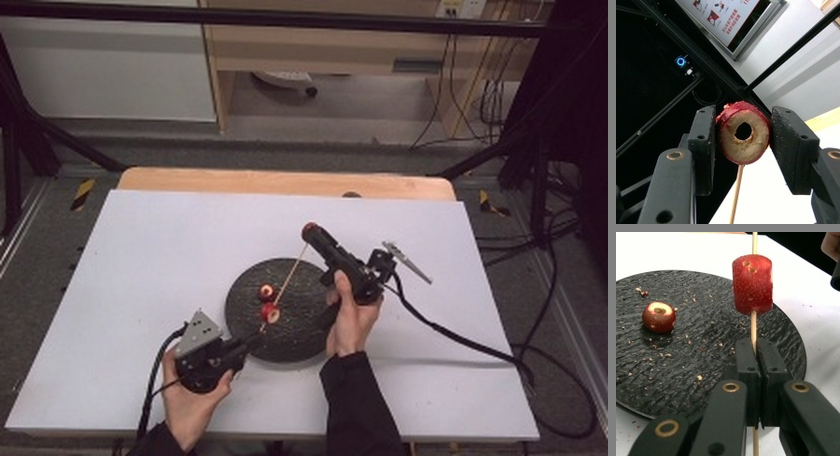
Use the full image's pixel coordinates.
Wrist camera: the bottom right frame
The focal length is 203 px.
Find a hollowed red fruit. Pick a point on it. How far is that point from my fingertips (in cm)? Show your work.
Where the fingertips would meet: at (750, 357), depth ≈ 11.4 cm
Hollowed red fruit: at (659, 317), depth ≈ 18.1 cm
Ahead = object depth − fingertip depth = 18.1 − 11.4 = 6.7 cm
Right of the fingertips ≈ -7.5 cm
Down from the fingertips ≈ -3.1 cm
Total distance = √(ahead² + right² + down²) = √(6.7² + (-7.5)² + (-3.1)²) = 10.5 cm
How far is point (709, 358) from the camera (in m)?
0.184
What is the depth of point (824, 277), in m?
0.449
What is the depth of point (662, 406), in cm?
13.1
